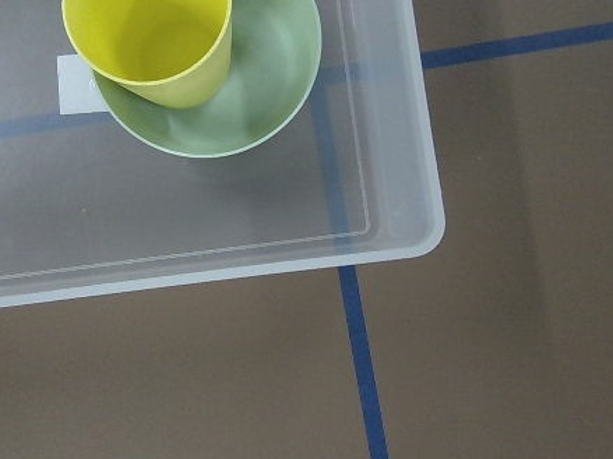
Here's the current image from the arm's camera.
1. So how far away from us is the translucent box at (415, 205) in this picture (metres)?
0.294m
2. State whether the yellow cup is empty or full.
It looks empty.
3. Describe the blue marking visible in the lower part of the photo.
It is a straight, narrow blue line running down toward the bottom edge.
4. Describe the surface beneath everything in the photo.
It is a flat, plain brown surface with strips of blue tape or paint across it.
